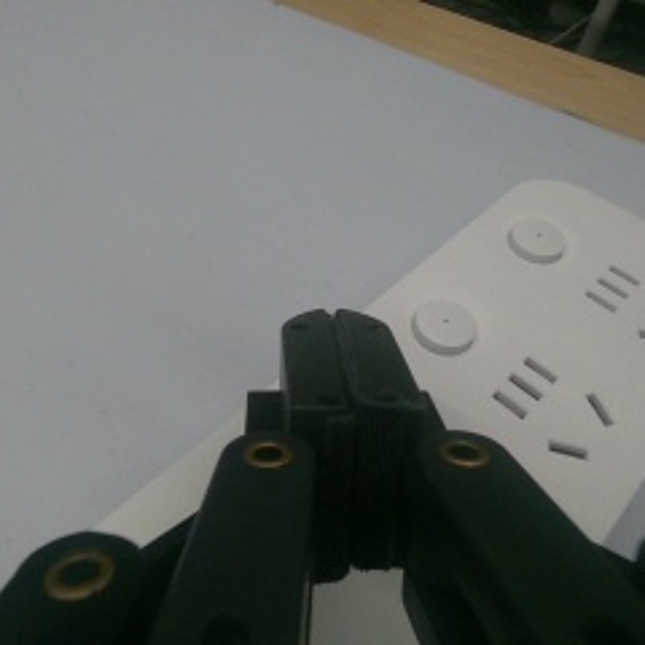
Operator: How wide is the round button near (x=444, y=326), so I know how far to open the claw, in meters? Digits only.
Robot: 0.014
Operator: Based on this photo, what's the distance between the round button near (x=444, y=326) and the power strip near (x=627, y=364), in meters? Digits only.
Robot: 0.043
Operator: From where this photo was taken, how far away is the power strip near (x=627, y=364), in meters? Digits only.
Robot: 0.133
